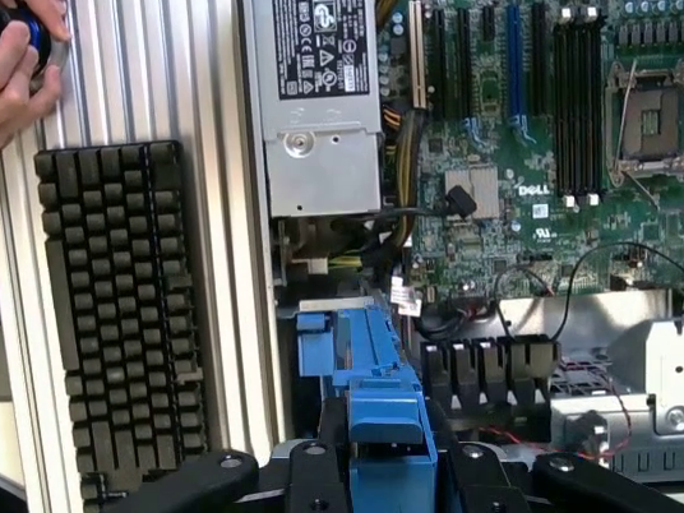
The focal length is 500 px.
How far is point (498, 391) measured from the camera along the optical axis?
367 millimetres

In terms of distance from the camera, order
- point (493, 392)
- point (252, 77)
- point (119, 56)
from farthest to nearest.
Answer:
point (119, 56)
point (493, 392)
point (252, 77)

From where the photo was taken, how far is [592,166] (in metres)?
0.430

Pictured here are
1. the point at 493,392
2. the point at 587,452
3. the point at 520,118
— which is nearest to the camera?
the point at 587,452

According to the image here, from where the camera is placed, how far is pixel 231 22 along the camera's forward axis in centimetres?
44.3

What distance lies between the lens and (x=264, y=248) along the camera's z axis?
28.6 cm

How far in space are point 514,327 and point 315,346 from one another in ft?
0.761

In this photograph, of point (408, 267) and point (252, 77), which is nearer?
point (252, 77)

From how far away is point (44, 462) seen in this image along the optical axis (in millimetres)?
478

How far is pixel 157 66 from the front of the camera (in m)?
0.446

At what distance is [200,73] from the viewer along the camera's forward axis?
17.57 inches

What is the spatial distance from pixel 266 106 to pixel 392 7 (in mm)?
146

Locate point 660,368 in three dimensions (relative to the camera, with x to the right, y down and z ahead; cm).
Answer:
(23.4, 8.2, 36.2)

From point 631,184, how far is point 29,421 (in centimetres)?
59.6

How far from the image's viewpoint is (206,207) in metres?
0.452

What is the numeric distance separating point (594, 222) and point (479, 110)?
0.140 m

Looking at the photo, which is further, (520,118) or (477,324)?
(477,324)

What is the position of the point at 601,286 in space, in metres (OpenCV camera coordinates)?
(0.230, 0.027, 0.441)

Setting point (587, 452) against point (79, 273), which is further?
point (79, 273)

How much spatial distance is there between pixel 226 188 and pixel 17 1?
0.727 ft

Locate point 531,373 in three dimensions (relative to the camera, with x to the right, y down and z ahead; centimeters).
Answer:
(14.1, 8.7, 36.9)

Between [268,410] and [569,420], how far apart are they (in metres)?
0.258

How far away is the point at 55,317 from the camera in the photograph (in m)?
0.459
